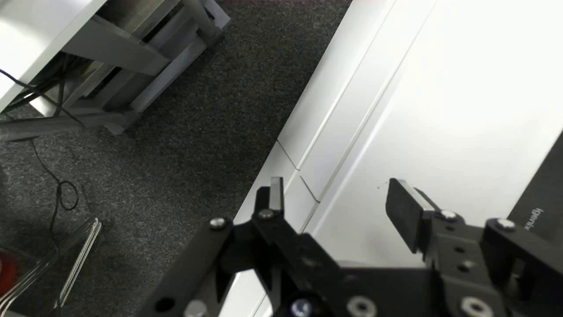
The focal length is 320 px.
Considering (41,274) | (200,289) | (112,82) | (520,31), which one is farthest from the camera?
(41,274)

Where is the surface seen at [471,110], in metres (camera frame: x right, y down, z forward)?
(0.185, -0.048, 0.316)

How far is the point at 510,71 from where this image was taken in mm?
313

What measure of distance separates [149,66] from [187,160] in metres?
0.391

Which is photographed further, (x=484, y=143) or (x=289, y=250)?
(x=484, y=143)

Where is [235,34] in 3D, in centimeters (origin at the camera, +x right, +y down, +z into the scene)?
(-17.9, -47.0, 120.7)

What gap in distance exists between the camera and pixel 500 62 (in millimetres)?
311

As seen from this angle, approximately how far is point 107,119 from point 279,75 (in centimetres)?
62.1

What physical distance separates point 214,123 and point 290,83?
13.24 inches

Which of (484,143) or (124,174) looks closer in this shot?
(484,143)

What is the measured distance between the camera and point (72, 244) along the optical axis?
4.117ft

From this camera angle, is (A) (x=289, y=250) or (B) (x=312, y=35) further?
(B) (x=312, y=35)

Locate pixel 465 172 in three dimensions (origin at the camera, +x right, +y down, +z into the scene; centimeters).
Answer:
(18.3, 1.3, 32.4)

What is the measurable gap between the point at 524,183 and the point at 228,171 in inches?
42.52

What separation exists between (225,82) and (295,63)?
28.0 cm

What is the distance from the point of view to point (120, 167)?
1.267 metres

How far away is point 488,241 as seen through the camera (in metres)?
0.117

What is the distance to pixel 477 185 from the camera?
0.326 meters

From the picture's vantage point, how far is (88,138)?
124.2 cm

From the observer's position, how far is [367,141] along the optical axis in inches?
12.36

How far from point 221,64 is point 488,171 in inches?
42.06

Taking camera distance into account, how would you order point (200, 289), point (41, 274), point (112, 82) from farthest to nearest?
point (41, 274)
point (112, 82)
point (200, 289)

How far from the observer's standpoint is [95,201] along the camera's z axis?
128.5cm
